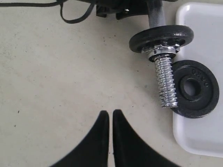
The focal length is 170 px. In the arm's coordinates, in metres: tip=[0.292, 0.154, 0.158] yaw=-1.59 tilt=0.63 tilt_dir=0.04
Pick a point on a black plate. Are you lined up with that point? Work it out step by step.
Black plate: pixel (206, 99)
Spot straight below the gripper: (112, 122)
Offset right in the image ≈ 0.145 m
Offset up in the image ≈ 0.039 m
Image right, in the arm's axes = (cos(yaw), sin(yaw)) = (cos(-1.59), sin(-1.59)) = (-0.019, -1.000)
Image up, in the arm's axes = (-sin(yaw), cos(yaw)) = (1.000, -0.019)
Move = offset right * image right + offset up * image up = 0.145 * (-0.019, -1.000) + 0.039 * (1.000, -0.019) = (0.036, -0.146) m
Goal = tip + move = (0.292, 0.154) + (0.036, -0.146) = (0.328, 0.008) m
Distance to move = sqrt(0.036^2 + (-0.146)^2) = 0.150 m
Lined up (within 0.02 m)? 0.150 >= 0.02, so no
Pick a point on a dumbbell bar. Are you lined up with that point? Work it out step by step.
Dumbbell bar: pixel (167, 84)
Spot straight below the gripper: (112, 122)
Offset right in the image ≈ 0.072 m
Offset up in the image ≈ 0.050 m
Image right, in the arm's axes = (cos(yaw), sin(yaw)) = (cos(-1.59), sin(-1.59)) = (-0.019, -1.000)
Image up, in the arm's axes = (-sin(yaw), cos(yaw)) = (1.000, -0.019)
Move = offset right * image right + offset up * image up = 0.072 * (-0.019, -1.000) + 0.050 * (1.000, -0.019) = (0.049, -0.073) m
Goal = tip + move = (0.292, 0.154) + (0.049, -0.073) = (0.341, 0.081) m
Distance to move = sqrt(0.049^2 + (-0.073)^2) = 0.088 m
Lined up (within 0.02 m)? 0.088 >= 0.02, so no
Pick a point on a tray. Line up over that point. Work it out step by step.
Tray: pixel (202, 137)
Spot straight below the gripper: (112, 122)
Offset right in the image ≈ 0.141 m
Offset up in the image ≈ -0.019 m
Image right, in the arm's axes = (cos(yaw), sin(yaw)) = (cos(-1.59), sin(-1.59)) = (-0.019, -1.000)
Image up, in the arm's axes = (-sin(yaw), cos(yaw)) = (1.000, -0.019)
Move = offset right * image right + offset up * image up = 0.141 * (-0.019, -1.000) + (-0.019) * (1.000, -0.019) = (-0.022, -0.141) m
Goal = tip + move = (0.292, 0.154) + (-0.022, -0.141) = (0.270, 0.013) m
Distance to move = sqrt((-0.022)^2 + (-0.141)^2) = 0.143 m
Lined up before the move (within 0.02 m)? 0.143 >= 0.02, so no
